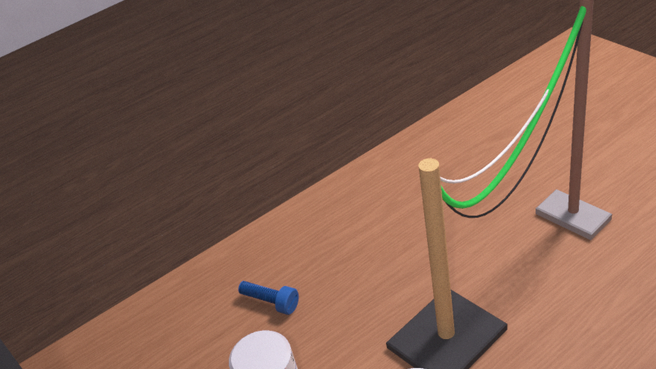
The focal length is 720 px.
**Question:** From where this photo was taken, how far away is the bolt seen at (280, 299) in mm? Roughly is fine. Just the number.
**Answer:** 996

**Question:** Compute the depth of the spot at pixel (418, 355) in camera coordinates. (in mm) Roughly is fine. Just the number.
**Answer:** 910

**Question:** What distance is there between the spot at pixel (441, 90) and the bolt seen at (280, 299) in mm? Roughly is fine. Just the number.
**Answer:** 1904

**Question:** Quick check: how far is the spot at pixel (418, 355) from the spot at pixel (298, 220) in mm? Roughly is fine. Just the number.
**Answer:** 341

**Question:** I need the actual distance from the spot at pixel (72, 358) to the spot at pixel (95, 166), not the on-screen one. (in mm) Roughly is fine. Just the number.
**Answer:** 1847

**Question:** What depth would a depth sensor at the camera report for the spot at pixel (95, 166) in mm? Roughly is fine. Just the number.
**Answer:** 2766

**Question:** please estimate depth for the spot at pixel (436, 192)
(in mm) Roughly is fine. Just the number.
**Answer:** 764

